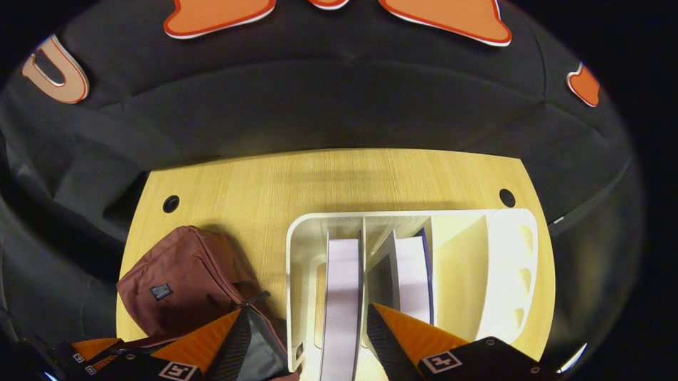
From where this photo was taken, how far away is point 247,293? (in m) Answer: Approximately 0.326 meters
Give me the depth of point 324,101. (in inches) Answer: Approximately 12.1 inches
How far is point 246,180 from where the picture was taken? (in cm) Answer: Approximately 49.8 centimeters
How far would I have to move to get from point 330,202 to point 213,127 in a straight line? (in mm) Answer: Approximately 283 millimeters
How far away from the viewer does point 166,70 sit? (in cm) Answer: Approximately 18.8 centimeters
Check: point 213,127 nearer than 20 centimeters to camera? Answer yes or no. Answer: No
